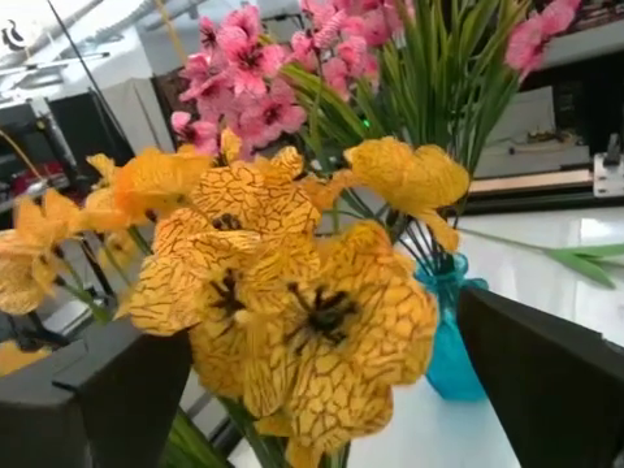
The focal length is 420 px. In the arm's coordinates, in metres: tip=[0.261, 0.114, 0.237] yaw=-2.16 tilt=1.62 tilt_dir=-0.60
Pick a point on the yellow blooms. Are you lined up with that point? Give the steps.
Yellow blooms: at (264, 299)
Where the gripper would land, going straight down: (333, 311)
Gap right in the picture: about -0.012 m
Gap up in the picture: about -0.018 m, ignoring height (the point only appears above the landing spot because of the viewpoint)
Picture right, in the arm's axes = (cos(yaw), sin(yaw)) = (cos(-2.16), sin(-2.16)) = (-0.556, -0.831)
Picture up, in the arm's axes = (-sin(yaw), cos(yaw)) = (0.831, -0.556)
Move = gap right * picture right + gap up * picture up = -0.012 * (-0.556, -0.831) + (-0.018) * (0.831, -0.556) = (-0.008, 0.020) m
Goal = tip + move = (0.261, 0.114) + (-0.008, 0.020) = (0.253, 0.134) m
Distance to move = sqrt((-0.008)^2 + 0.020^2) = 0.022 m
Lined up (within 0.02 m)? 0.022 >= 0.02, so no
